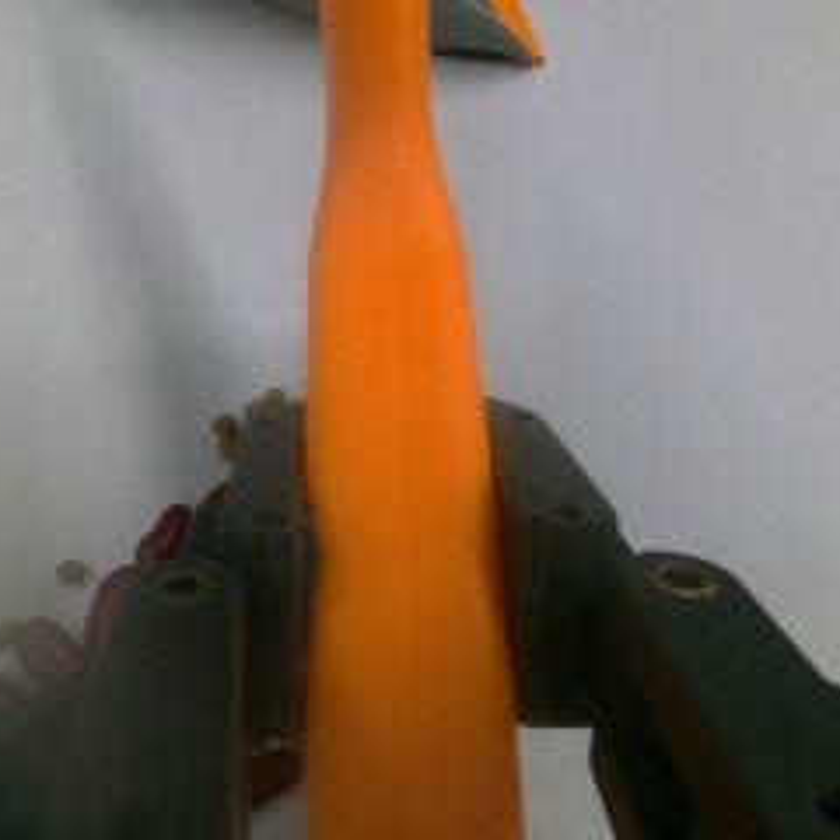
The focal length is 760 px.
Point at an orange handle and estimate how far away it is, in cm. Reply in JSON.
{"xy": [411, 743], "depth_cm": 7.2}
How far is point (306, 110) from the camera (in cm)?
21.1
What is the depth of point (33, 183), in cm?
18.1
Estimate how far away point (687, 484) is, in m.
0.176
